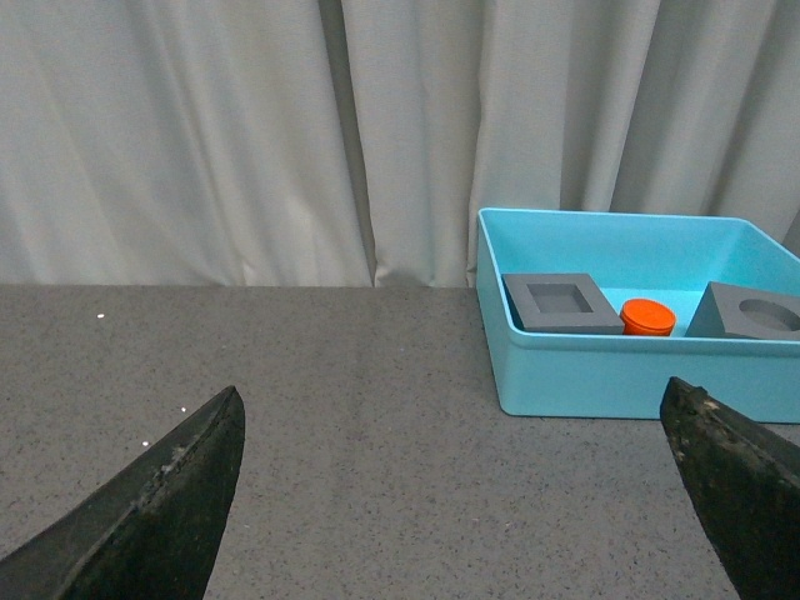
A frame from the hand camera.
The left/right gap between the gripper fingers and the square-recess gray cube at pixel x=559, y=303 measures 5.6 inches to the right.
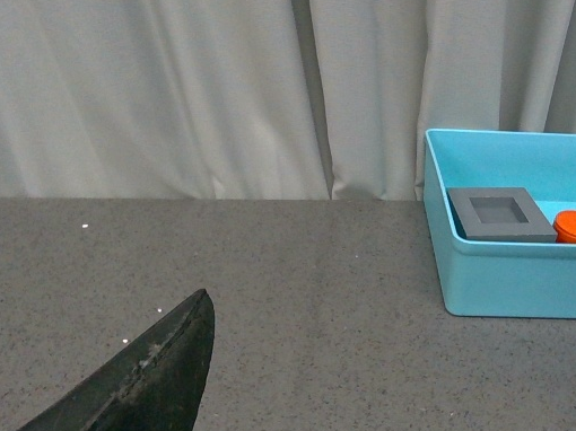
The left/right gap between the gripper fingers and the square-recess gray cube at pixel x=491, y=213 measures 5.4 inches to the right.
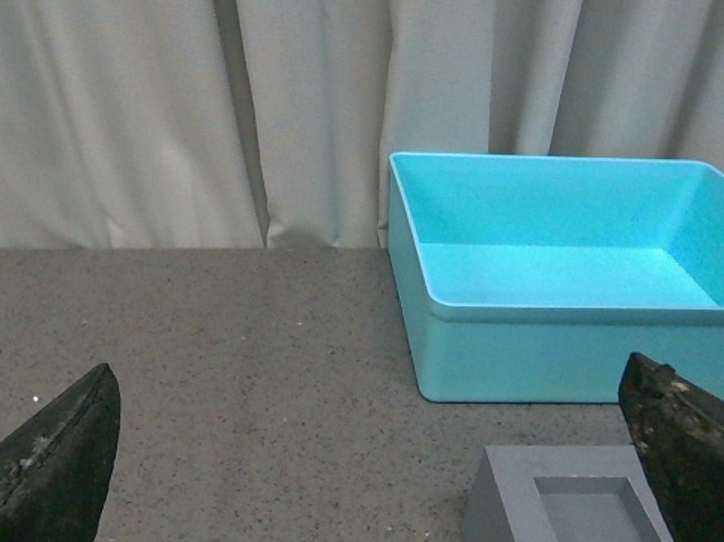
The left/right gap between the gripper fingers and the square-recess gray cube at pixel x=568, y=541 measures 4.7 inches to the right.
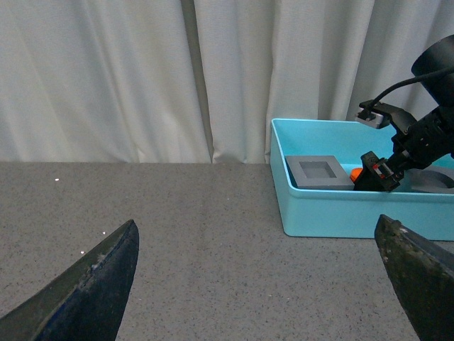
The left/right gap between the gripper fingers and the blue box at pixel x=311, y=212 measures 4.5 inches to the right.
